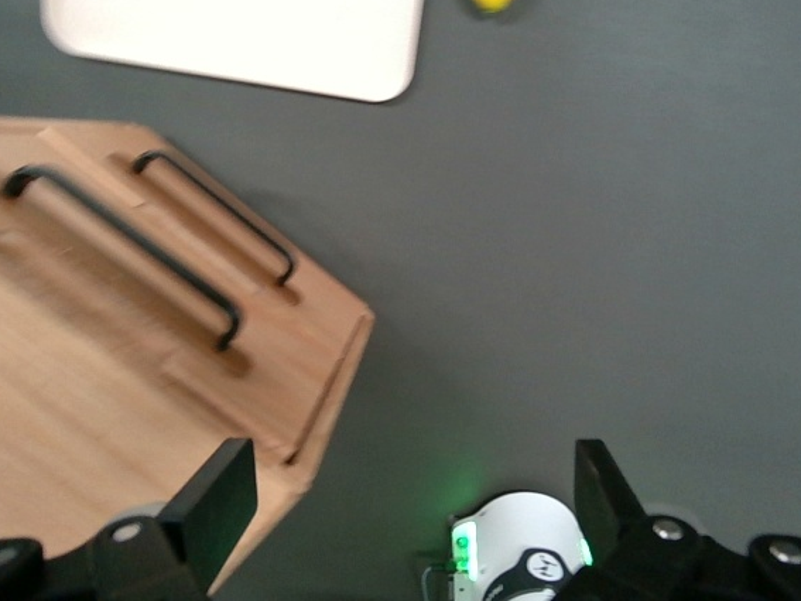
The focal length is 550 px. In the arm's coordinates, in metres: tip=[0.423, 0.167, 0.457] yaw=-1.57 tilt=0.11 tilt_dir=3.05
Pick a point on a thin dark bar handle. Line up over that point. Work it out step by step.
Thin dark bar handle: at (14, 184)
Where the gripper would land: (440, 209)
Gap right in the image: about -0.257 m
Gap up in the image: about 0.060 m
Image right, in the arm's axes = (cos(yaw), sin(yaw)) = (cos(-1.57), sin(-1.57)) = (0.001, -1.000)
Image up, in the arm's axes = (-sin(yaw), cos(yaw)) = (1.000, 0.001)
Move = gap right * image right + gap up * image up = -0.257 * (0.001, -1.000) + 0.060 * (1.000, 0.001) = (0.060, 0.257) m
Goal = tip + move = (0.423, 0.167) + (0.060, 0.257) = (0.483, 0.424) m
Length of the move = sqrt(0.060^2 + 0.257^2) = 0.264 m
Already lined up (within 0.02 m)? 0.264 >= 0.02, so no
